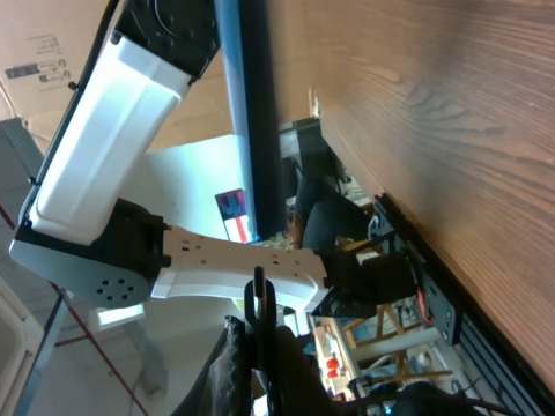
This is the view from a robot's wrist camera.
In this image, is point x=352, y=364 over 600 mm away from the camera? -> Yes.
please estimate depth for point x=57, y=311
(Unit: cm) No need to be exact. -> 299 cm.
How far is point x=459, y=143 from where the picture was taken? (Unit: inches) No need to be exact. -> 15 in.
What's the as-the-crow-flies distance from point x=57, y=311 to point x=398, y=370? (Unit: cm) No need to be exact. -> 265 cm.
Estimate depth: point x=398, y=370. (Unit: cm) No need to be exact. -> 255 cm.
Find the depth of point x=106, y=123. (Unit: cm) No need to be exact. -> 26 cm.
